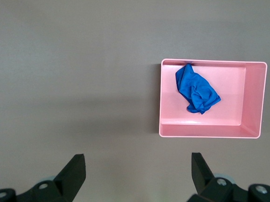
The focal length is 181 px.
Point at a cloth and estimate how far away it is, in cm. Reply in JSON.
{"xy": [196, 90], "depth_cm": 59.6}
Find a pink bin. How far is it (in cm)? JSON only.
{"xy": [256, 99], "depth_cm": 58.6}
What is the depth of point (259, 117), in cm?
57.2
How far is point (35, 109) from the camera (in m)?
0.649
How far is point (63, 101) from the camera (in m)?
0.647
